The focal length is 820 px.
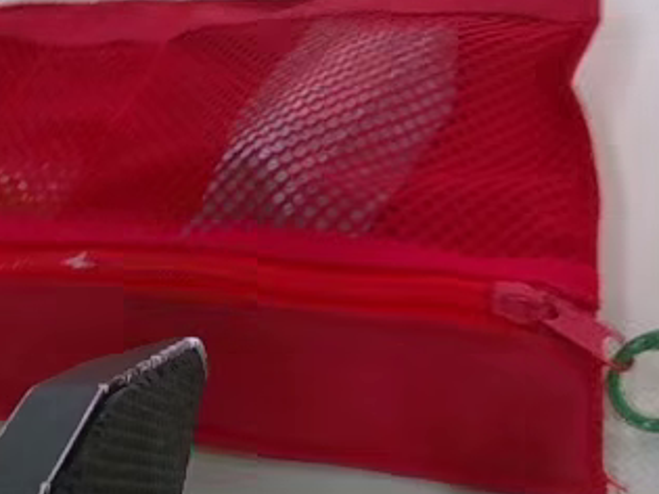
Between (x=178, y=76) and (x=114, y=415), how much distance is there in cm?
17.3

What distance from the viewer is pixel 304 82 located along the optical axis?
0.707 feet

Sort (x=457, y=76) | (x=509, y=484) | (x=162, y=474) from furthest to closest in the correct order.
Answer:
1. (x=457, y=76)
2. (x=509, y=484)
3. (x=162, y=474)

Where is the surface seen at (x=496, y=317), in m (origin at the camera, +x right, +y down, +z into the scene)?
(0.033, 0.014, 0.157)

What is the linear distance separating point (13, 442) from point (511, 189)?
0.463ft

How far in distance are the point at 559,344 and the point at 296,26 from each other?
5.19 inches

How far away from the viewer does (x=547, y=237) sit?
179 millimetres

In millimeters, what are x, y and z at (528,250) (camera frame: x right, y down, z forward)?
(44, 1, 175)

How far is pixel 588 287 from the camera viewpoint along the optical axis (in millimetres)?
170

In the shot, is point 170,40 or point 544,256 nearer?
point 544,256

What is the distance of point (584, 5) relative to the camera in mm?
242

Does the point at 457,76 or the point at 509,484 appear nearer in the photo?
the point at 509,484

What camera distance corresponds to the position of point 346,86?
21.1 centimetres

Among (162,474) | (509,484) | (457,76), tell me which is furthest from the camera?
(457,76)

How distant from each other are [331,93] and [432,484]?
0.103 meters

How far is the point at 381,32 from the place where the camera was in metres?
0.229

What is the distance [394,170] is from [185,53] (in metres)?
0.086

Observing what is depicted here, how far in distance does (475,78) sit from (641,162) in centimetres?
4.9

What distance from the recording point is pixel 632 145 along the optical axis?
0.214m

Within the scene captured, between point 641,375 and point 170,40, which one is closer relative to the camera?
point 641,375

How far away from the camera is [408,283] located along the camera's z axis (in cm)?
15.9

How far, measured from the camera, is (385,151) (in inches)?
7.65

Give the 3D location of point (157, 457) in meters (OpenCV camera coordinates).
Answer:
(-0.018, 0.022, 0.083)
